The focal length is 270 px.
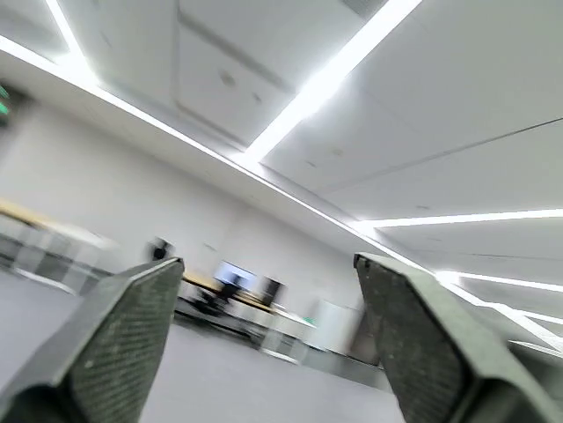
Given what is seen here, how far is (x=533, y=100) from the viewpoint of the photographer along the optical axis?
1641 mm

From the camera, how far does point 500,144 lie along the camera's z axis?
6.702ft

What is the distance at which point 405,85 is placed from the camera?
1909 mm

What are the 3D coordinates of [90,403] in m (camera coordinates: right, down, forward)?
(-0.046, 0.041, 0.065)

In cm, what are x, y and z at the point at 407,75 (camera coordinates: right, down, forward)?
(90.4, -110.4, 184.0)

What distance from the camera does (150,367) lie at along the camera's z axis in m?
0.09

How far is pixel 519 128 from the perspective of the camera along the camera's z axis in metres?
1.86

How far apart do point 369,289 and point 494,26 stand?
2.05 m

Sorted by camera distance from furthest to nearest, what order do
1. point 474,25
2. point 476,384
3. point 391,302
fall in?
point 474,25, point 391,302, point 476,384

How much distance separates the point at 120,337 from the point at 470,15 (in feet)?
6.77

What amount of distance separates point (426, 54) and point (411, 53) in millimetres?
88

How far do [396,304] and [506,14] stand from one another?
202.2 centimetres

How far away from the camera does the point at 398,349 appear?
0.236ft

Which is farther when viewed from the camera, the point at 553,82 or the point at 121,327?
the point at 553,82

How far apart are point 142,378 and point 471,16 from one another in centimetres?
207.0

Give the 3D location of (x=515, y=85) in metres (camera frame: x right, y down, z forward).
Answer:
(1.453, -0.918, 1.609)

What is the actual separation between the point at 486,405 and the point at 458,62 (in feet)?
7.22

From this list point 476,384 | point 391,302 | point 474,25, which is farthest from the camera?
point 474,25

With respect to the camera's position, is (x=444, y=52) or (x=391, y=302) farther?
(x=444, y=52)

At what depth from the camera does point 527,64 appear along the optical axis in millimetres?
1476

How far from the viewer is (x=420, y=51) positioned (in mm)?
1661

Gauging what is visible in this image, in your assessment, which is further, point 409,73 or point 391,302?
point 409,73

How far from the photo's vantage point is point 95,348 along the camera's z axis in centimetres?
6.8
